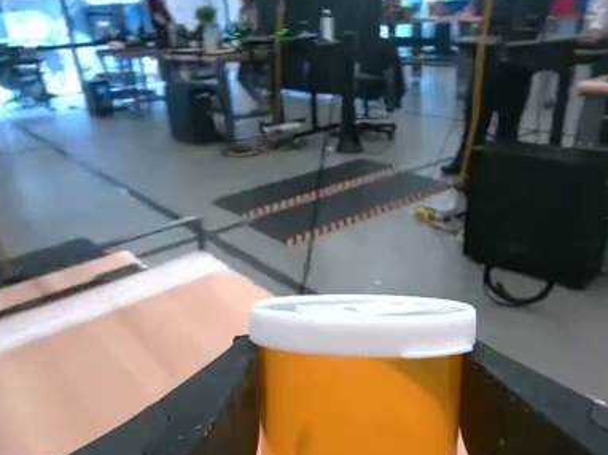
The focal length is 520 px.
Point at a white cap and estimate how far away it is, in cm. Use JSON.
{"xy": [347, 326], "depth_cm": 8.6}
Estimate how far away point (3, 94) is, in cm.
508.8
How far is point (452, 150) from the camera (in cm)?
415.8
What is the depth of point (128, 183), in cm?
392.1
